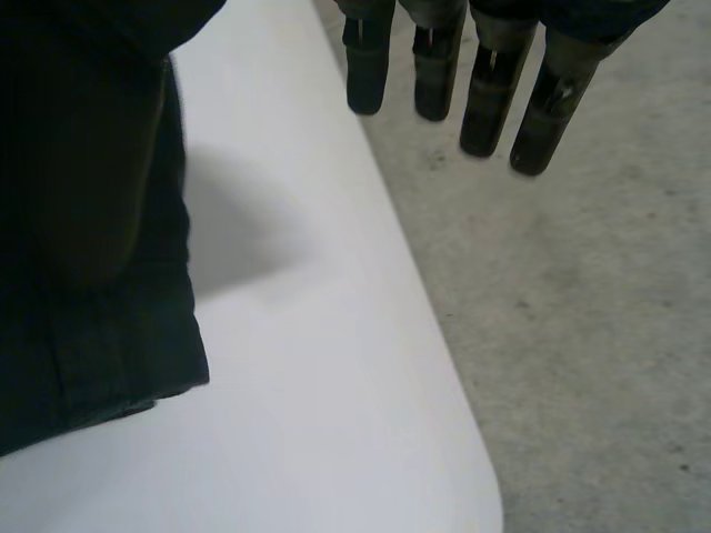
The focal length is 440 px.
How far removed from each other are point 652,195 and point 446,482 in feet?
1.19

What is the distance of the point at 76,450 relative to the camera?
0.13 metres

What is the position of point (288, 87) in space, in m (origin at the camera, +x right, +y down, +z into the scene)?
(-0.055, -0.153, 0.379)

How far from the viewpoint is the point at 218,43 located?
29.3 cm

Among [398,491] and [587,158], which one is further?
[587,158]

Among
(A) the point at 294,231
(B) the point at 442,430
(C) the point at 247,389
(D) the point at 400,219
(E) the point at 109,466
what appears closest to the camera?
(E) the point at 109,466

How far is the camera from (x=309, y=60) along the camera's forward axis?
1.516 ft

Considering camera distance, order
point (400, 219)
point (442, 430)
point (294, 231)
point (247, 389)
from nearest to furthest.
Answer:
point (247, 389)
point (294, 231)
point (442, 430)
point (400, 219)

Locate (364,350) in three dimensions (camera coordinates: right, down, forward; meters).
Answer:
(0.010, 0.067, 0.338)

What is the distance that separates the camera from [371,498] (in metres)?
0.28

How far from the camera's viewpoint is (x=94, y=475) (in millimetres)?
134

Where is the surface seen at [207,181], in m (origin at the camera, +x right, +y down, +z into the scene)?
(-0.076, -0.043, 0.229)

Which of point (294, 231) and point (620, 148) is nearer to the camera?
point (294, 231)

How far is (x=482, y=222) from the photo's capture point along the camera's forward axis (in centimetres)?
52.6

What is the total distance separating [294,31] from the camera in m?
0.46

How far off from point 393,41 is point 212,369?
473mm

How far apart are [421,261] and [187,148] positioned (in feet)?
1.26

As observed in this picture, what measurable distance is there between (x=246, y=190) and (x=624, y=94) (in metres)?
0.42

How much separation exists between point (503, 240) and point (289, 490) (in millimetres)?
401

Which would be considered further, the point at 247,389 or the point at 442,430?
the point at 442,430

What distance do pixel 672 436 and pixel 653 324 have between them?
13.2cm

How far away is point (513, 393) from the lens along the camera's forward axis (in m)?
0.55

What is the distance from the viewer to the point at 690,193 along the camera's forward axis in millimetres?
446
